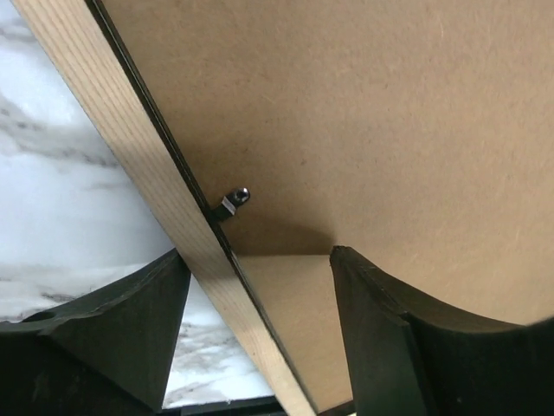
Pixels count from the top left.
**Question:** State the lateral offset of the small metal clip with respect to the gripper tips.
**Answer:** Left by 1.0 cm

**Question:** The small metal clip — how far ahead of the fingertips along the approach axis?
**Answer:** 1.1 cm

